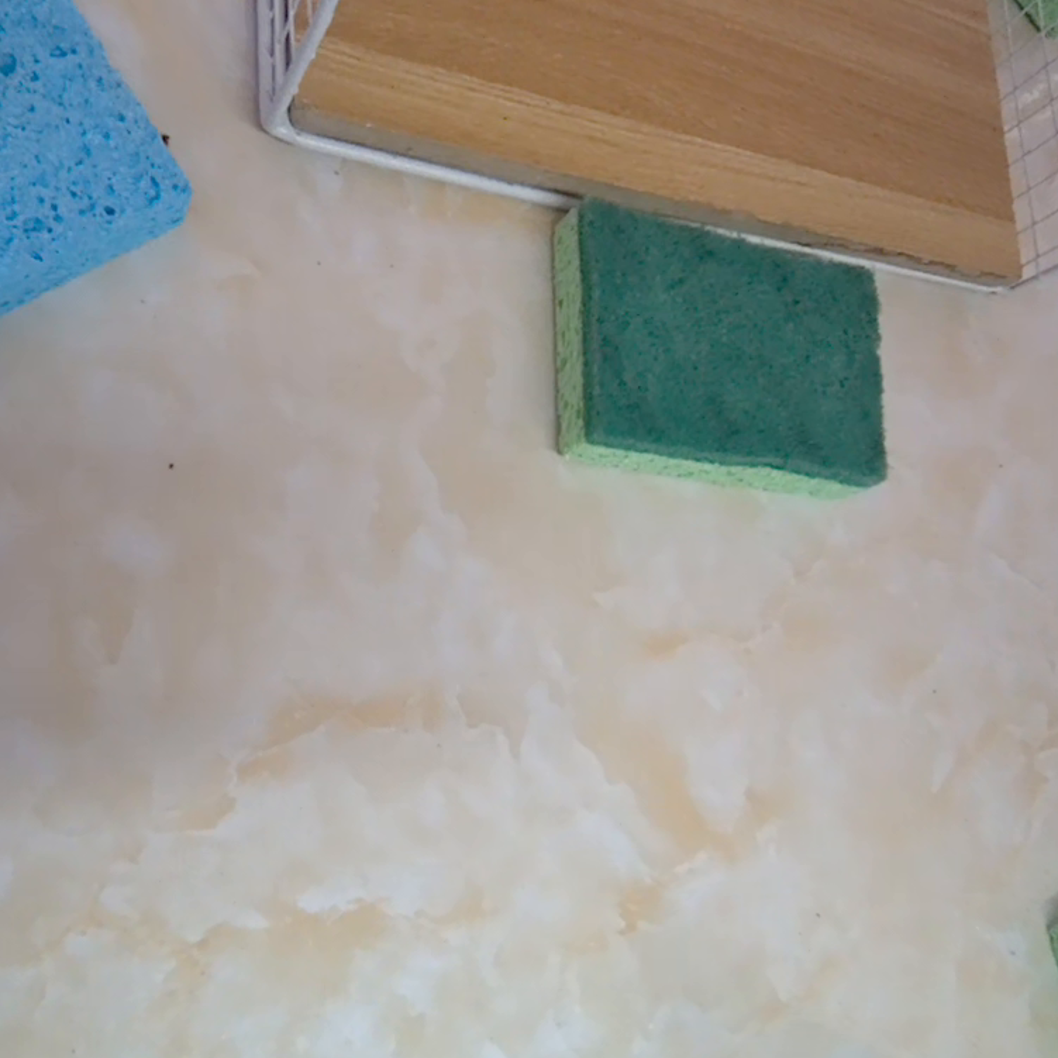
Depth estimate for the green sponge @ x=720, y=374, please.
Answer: around 28.7 centimeters
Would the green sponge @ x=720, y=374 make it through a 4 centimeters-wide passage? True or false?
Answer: false
